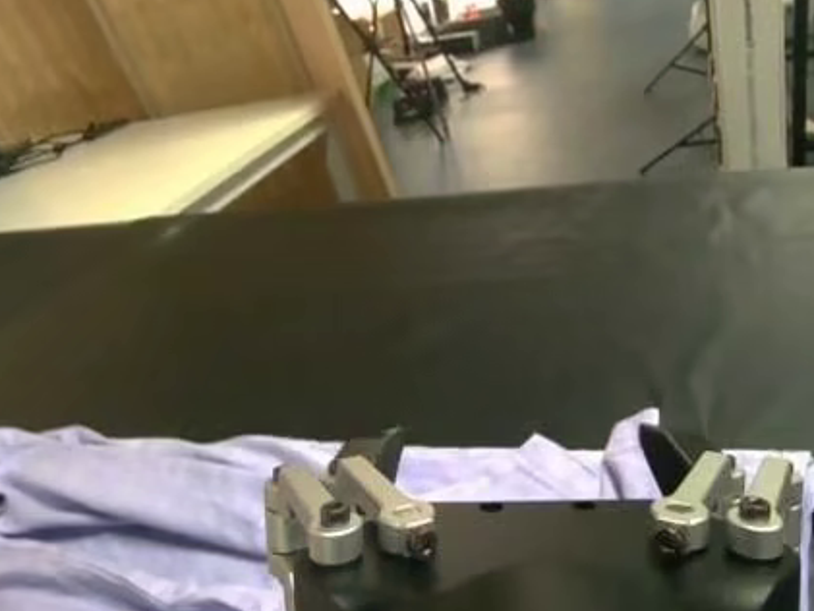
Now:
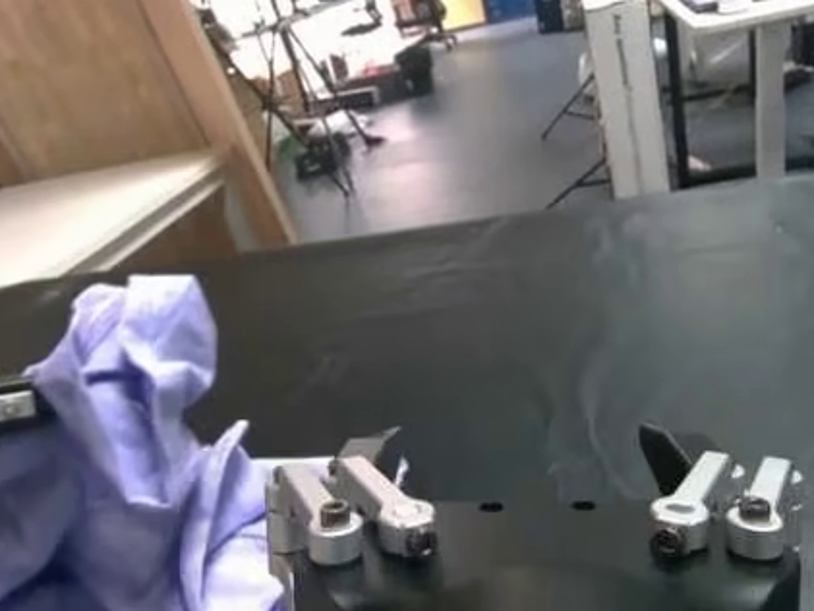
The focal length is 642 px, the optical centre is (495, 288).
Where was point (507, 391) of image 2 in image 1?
[611, 373]
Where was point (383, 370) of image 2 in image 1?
[482, 337]
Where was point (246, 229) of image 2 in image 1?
[347, 175]
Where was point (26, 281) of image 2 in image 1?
[150, 216]
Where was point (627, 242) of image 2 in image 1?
[749, 221]
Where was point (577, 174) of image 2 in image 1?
[681, 133]
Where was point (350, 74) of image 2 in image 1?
[451, 17]
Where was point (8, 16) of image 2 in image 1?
out of view
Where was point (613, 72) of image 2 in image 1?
[736, 27]
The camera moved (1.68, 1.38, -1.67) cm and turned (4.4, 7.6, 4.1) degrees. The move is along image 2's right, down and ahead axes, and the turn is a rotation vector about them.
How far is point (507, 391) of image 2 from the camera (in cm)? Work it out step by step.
In image 1: (611, 373)
Lens distortion: small
With the camera's turn undone = (611, 373) rotated by (-4.4, -7.6, -4.1) degrees = (533, 417)
Parallax in x = 533 - 507 = 26 px
Pixels from centre = 533 - 495 = 38 px
Depth = (focal length * move right - pixels from centre * move ahead) / parallax = (642 * 1.68 - 38 * (-1.67)) / 26 = (1078.56 - (-63.46)) / 26 = 1142.02 / 26 = 43.9 cm
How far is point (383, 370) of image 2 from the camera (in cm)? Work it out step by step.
In image 1: (482, 337)
Lens distortion: small
With the camera's turn undone = (482, 337) rotated by (-4.4, -7.6, -4.1) degrees = (401, 392)
Parallax in y = 392 - 370 = 22 px
Pixels from centre = 392 - 288 = 104 px
Depth = (focal length * move down - pixels from centre * move ahead) / parallax = (642 * 1.38 - 104 * (-1.67)) / 22 = (885.96 - (-173.68)) / 22 = 1059.64 / 22 = 48.2 cm
